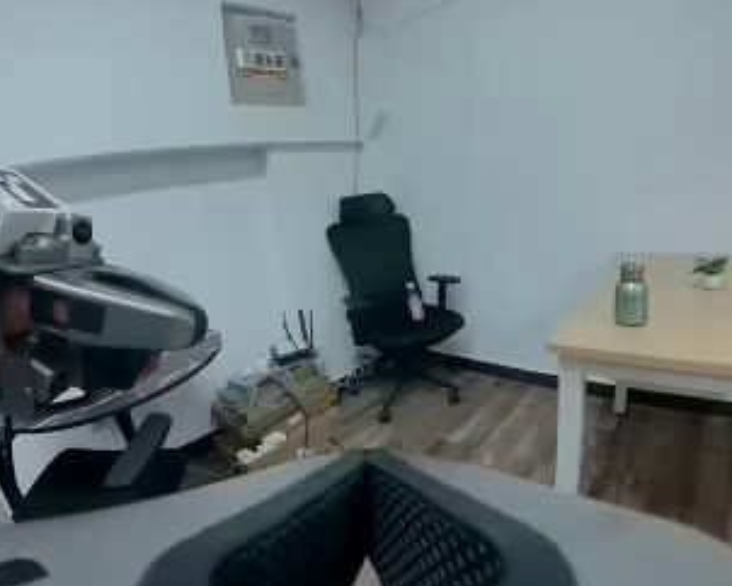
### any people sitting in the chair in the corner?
No, nobody is sitting there.

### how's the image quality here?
The image is a bit soft and low-res, with even, cool-toned lighting.

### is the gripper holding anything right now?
No, nothing is visible between the black textured fingers.

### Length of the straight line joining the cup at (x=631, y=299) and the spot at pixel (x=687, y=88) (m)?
1.24m

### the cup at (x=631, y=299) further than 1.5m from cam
no

